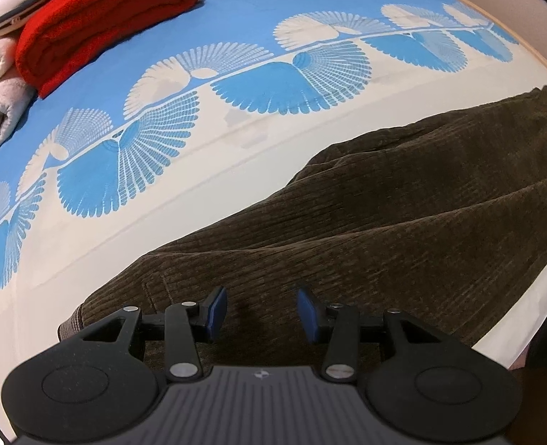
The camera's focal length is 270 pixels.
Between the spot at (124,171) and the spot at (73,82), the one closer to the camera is the spot at (124,171).
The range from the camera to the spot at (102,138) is 368 mm.
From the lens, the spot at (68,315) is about 246 mm away.
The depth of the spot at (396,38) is 419 mm.
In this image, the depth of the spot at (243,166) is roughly 311 mm.
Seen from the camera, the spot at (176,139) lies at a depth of 342 mm.
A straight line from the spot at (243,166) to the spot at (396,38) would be 451 mm long.
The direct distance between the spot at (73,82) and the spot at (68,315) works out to 638 mm.
